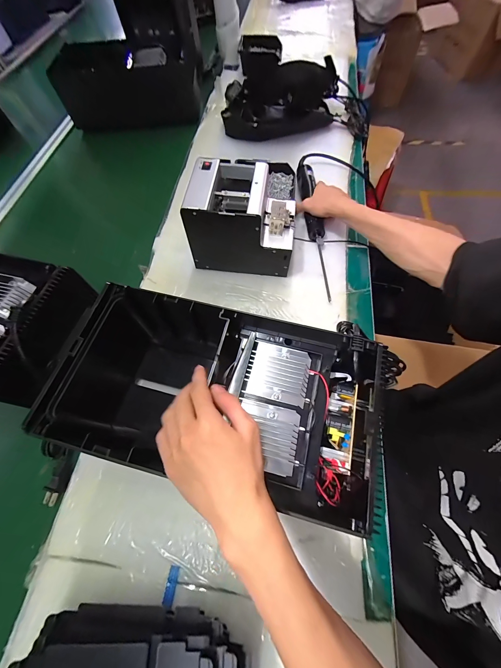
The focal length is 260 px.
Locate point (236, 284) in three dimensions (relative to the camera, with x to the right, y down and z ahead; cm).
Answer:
(-2.7, -9.6, 50.3)

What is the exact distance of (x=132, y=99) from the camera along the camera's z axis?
26.98 inches

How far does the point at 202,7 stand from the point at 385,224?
139.8 cm

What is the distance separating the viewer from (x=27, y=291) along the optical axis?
403 millimetres

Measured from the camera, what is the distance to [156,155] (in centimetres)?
88.1

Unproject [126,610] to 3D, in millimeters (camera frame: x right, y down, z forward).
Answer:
(-130, 289, 274)

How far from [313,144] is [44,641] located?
98.0 centimetres

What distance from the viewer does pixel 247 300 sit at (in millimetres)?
488

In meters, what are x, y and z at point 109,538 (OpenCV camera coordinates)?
(-0.179, 0.260, 0.333)

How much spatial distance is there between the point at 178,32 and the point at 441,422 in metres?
1.197

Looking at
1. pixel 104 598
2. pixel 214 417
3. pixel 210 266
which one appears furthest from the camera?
pixel 210 266

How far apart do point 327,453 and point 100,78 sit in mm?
970

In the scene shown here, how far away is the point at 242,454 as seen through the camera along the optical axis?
8.88 inches

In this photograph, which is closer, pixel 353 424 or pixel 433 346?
pixel 353 424

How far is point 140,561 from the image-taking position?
32.2cm

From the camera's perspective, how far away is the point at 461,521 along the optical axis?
258 millimetres

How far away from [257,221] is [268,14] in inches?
52.92

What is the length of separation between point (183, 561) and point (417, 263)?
1.695ft

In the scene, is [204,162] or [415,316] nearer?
[204,162]

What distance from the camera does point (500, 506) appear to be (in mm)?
213

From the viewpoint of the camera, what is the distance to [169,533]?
1.099 ft

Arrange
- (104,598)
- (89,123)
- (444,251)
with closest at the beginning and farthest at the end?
(104,598) < (444,251) < (89,123)

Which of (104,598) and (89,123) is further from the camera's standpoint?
(89,123)
